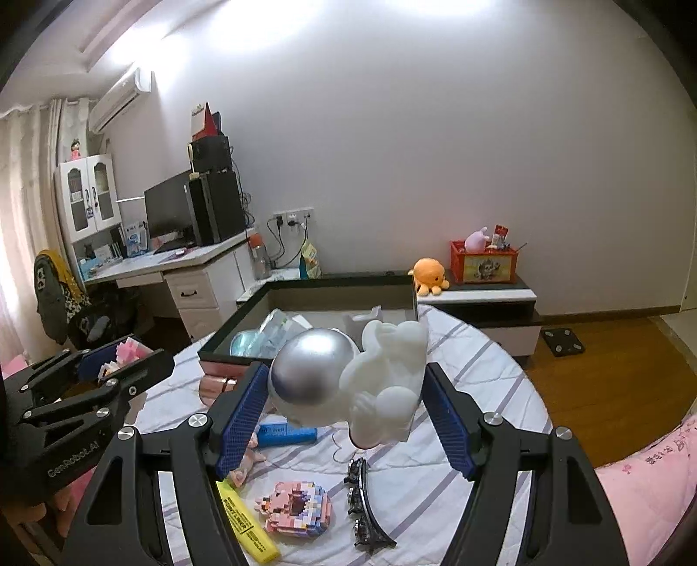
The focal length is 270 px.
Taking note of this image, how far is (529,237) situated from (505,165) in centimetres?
42.4

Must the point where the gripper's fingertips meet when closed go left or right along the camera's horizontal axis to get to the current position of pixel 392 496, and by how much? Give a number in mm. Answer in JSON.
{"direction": "right", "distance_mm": 40}

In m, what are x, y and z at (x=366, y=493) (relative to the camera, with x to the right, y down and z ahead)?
(0.020, 0.159, 0.178)

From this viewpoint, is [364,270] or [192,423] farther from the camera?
[364,270]

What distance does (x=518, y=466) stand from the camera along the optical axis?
0.159 ft

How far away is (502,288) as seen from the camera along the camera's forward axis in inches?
43.69

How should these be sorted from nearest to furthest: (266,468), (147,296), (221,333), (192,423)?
1. (192,423)
2. (266,468)
3. (221,333)
4. (147,296)

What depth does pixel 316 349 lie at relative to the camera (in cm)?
10.1

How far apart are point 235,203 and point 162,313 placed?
1521 mm

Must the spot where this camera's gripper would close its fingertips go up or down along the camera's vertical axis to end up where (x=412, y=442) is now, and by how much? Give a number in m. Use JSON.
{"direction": "down", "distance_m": 0.100}

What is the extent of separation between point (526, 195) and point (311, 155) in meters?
1.187

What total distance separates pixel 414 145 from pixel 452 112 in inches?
11.22

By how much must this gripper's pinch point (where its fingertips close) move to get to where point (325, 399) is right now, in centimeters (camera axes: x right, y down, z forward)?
(-0.7, -0.1, -3.8)

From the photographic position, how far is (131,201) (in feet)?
5.400

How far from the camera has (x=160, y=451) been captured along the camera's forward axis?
0.057 metres

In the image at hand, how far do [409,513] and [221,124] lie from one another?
169.3 cm

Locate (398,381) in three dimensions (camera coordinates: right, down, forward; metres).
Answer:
(0.019, 0.028, 0.087)

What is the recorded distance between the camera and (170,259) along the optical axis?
1.163m

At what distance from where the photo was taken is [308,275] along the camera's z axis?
1.389 m

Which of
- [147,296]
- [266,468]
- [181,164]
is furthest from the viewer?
[147,296]

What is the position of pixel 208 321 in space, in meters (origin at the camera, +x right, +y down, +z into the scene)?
(-0.670, 0.115, 1.218)

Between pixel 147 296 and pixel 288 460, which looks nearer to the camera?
pixel 288 460

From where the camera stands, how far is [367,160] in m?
1.243

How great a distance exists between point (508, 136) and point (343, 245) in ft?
3.677

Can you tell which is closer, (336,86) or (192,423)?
(192,423)

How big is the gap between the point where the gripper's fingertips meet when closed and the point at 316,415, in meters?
0.039

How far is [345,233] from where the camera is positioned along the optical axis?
144.4 cm
